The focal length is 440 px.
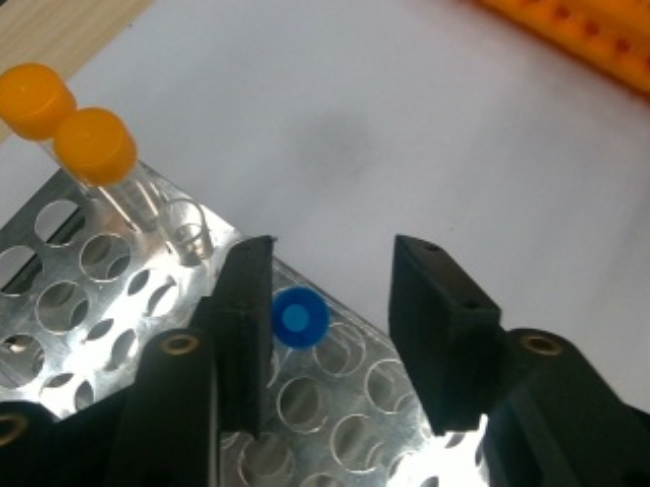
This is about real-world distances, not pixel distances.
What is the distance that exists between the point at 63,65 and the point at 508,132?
30.1cm

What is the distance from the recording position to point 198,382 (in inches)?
2.41

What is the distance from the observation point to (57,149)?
120mm

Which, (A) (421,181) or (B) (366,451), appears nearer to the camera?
(B) (366,451)

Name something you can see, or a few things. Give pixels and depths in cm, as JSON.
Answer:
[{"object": "blue-capped tube", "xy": [299, 317], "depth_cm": 9.9}]

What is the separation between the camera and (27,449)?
50 millimetres

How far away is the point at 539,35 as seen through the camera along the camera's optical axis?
32.1 centimetres

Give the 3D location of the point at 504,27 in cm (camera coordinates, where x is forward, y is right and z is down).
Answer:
(31.9, 12.6, -15.3)

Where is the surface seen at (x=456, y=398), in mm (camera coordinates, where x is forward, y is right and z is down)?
(80, 23, 28)

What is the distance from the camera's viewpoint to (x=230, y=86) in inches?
10.88

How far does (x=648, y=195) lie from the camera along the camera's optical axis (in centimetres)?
29.4

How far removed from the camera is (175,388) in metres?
0.059

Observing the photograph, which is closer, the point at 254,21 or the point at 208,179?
the point at 208,179

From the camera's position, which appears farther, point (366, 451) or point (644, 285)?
point (644, 285)

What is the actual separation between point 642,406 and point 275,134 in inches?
10.20

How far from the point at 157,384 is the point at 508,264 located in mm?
245

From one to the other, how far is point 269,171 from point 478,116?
14.2cm

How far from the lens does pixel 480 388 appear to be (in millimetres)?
79
